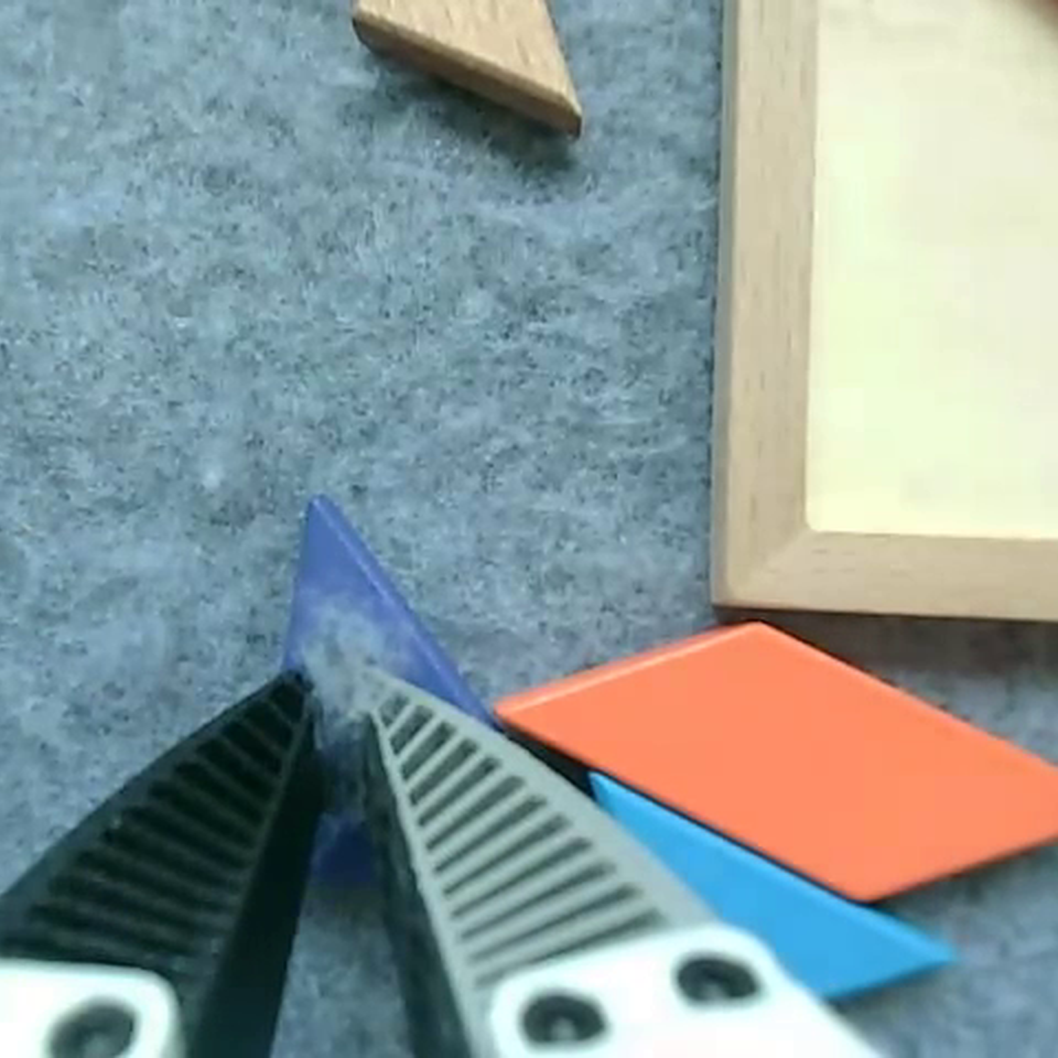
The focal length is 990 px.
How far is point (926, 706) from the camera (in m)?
0.118
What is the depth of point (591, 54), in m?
0.134
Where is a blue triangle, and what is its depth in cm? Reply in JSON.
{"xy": [838, 946], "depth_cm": 11.7}
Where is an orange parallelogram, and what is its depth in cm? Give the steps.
Location: (878, 794)
Endpoints: (760, 852), (850, 665)
Apparent span = √((850 - 760)² + (852 - 665)²) = 208 px
Physical span ≈ 2.5 cm
Depth = focal length · physical span / apparent span = 990 · 2.5 / 208 = 11.9 cm
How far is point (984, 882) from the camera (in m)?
0.124
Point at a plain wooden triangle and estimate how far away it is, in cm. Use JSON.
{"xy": [490, 45], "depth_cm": 12.6}
